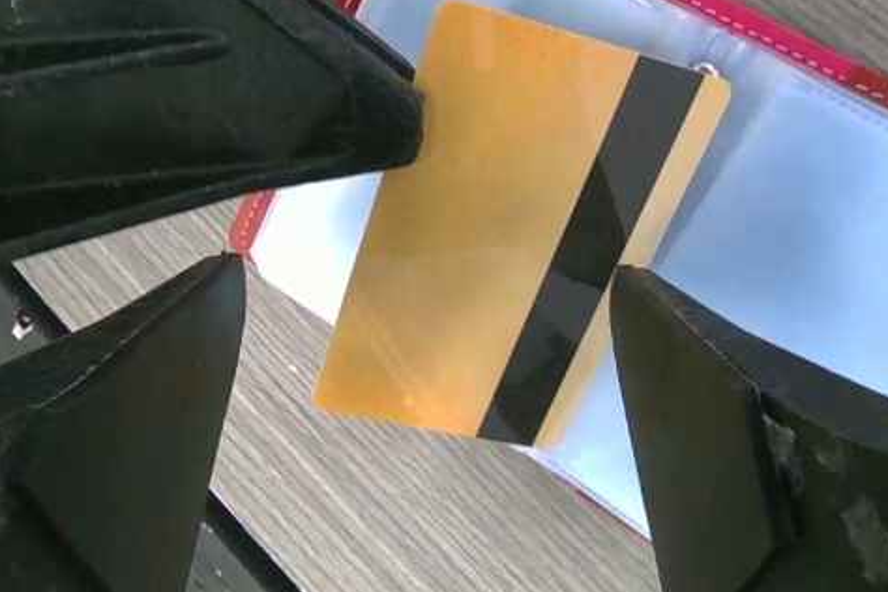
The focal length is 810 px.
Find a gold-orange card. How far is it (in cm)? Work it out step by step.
Pixel: (532, 201)
Edge pixels: (461, 433), (587, 40)
Size in the image = √((587 − 461)² + (433 − 40)²) = 413 px
Physical size ≈ 7.8 cm
Depth = focal length × physical size ÷ size in the image = 810 × 7.8 ÷ 413 = 15.3 cm
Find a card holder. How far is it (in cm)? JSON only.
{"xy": [885, 235], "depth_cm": 14.3}
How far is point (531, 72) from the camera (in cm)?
13.4
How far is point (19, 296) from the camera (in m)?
0.24
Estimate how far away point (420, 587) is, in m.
0.20
